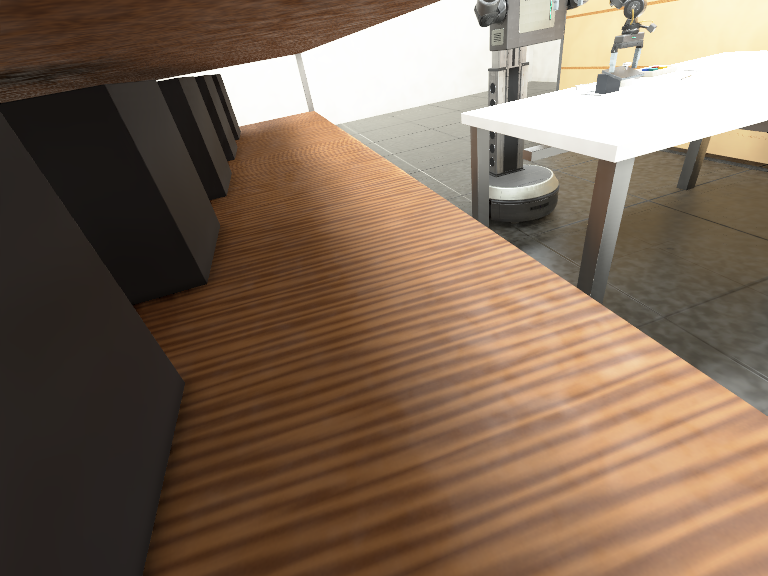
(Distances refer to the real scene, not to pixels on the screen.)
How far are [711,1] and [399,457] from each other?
3757 mm

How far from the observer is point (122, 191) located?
0.710 m

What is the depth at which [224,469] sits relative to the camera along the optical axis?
1.461 feet

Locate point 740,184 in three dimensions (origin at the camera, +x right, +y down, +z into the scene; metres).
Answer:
(2.362, -0.686, 2.385)

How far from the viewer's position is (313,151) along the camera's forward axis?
6.239 feet

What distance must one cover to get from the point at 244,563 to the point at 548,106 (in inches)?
74.42

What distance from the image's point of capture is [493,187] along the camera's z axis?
2.352m

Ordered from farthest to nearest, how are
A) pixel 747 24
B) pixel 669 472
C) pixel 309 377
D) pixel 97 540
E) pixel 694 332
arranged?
pixel 747 24
pixel 694 332
pixel 309 377
pixel 669 472
pixel 97 540

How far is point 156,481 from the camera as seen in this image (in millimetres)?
430

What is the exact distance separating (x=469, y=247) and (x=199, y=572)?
692 millimetres

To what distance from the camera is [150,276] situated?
2.648 ft

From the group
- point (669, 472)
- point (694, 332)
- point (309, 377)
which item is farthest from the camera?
point (694, 332)

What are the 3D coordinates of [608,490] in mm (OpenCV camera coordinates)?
(224, 202, 360)

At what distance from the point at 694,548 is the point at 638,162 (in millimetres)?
3482

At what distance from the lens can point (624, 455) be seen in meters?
0.385

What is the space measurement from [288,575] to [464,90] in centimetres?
853.0

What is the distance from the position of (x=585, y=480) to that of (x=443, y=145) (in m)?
4.542

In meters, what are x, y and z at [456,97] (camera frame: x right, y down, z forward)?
(1.506, -3.958, 7.480)

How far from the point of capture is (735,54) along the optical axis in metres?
1.983

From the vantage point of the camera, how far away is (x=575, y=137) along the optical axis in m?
1.173

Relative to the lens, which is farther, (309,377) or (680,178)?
(680,178)

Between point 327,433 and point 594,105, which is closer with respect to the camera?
point 327,433

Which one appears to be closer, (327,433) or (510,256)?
(327,433)
